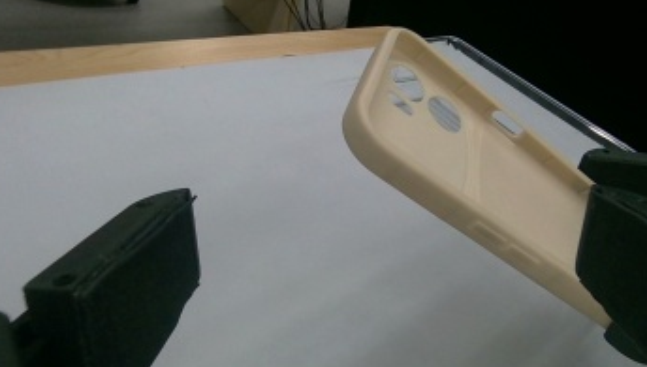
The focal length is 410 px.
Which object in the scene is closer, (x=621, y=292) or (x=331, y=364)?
(x=621, y=292)

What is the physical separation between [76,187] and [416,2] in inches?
56.03

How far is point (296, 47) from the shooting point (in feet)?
1.762

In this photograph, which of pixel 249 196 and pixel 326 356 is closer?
pixel 326 356

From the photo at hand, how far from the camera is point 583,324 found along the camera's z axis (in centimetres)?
27.0

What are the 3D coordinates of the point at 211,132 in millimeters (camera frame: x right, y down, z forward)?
(-93, -43, 346)

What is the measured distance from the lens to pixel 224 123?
358 mm

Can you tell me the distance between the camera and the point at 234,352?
216 millimetres

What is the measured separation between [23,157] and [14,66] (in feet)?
0.528

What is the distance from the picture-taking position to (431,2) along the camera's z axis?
140.6 centimetres

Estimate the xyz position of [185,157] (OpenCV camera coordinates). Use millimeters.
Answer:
(-105, -20, 317)

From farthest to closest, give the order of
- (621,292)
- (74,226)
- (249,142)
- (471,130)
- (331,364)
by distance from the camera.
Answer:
(249,142), (74,226), (331,364), (471,130), (621,292)

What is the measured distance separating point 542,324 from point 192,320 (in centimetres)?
22.0

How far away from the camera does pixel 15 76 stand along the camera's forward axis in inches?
15.09

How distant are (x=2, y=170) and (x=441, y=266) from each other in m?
0.300

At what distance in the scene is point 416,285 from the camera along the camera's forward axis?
0.882 ft

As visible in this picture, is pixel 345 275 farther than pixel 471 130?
Yes

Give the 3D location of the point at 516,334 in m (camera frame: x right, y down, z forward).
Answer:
(0.123, 0.096, 0.254)

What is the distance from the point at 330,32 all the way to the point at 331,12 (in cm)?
135.2

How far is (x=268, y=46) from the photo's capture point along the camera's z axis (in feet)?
1.721

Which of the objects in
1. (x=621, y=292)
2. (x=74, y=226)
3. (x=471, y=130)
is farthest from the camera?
(x=74, y=226)

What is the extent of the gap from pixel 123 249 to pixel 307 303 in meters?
0.188

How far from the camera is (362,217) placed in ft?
1.001
